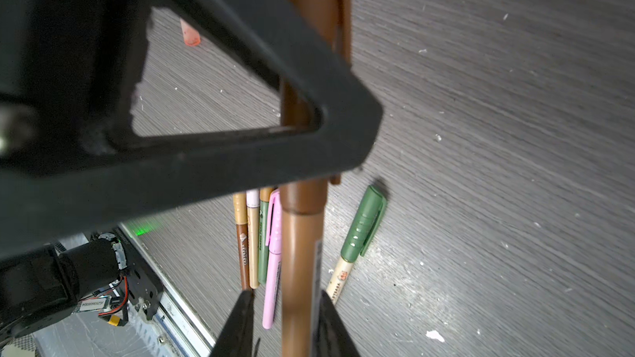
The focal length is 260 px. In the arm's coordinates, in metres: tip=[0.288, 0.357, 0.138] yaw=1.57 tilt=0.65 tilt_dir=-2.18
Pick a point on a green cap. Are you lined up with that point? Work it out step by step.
Green cap: at (373, 205)
Spot straight below the gripper: (377, 209)
Error right in the image ~ 0.000 m
Error up in the image ~ 0.006 m
Image right, in the arm's axes = (cos(yaw), sin(yaw)) = (cos(1.57), sin(1.57)) = (0.001, 1.000)
Image up, in the arm's axes = (-sin(yaw), cos(yaw)) = (-1.000, 0.001)
Move = error right * image right + error up * image up = 0.000 * (0.001, 1.000) + 0.006 * (-1.000, 0.001) = (-0.006, 0.000) m
Goal = tip + move = (0.288, 0.357) + (-0.006, 0.000) = (0.282, 0.357) m
Length of the move = sqrt((-0.006)**2 + 0.000**2) = 0.006 m
Lined up (within 0.02 m)? 0.006 < 0.02, so yes
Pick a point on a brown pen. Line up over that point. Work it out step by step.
Brown pen: at (243, 250)
Spot straight below the gripper: (377, 209)
Error right in the image ~ -0.124 m
Error up in the image ~ -0.058 m
Image right, in the arm's axes = (cos(yaw), sin(yaw)) = (cos(1.57), sin(1.57)) = (0.001, 1.000)
Image up, in the arm's axes = (-sin(yaw), cos(yaw)) = (-1.000, 0.001)
Move = error right * image right + error up * image up = -0.124 * (0.001, 1.000) + (-0.058) * (-1.000, 0.001) = (0.058, -0.124) m
Goal = tip + move = (0.288, 0.357) + (0.058, -0.124) = (0.346, 0.233) m
Length of the move = sqrt(0.058**2 + (-0.124)**2) = 0.137 m
Lined up already (within 0.02 m)? 0.137 >= 0.02, so no
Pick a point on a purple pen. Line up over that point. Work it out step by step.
Purple pen: at (271, 274)
Spot straight below the gripper: (377, 209)
Error right in the image ~ -0.091 m
Error up in the image ~ -0.072 m
Image right, in the arm's axes = (cos(yaw), sin(yaw)) = (cos(1.57), sin(1.57)) = (0.001, 1.000)
Image up, in the arm's axes = (-sin(yaw), cos(yaw)) = (-1.000, 0.001)
Move = error right * image right + error up * image up = -0.091 * (0.001, 1.000) + (-0.072) * (-1.000, 0.001) = (0.072, -0.091) m
Goal = tip + move = (0.288, 0.357) + (0.072, -0.091) = (0.360, 0.266) m
Length of the move = sqrt(0.072**2 + (-0.091)**2) = 0.116 m
Lined up already (within 0.02 m)? 0.116 >= 0.02, so no
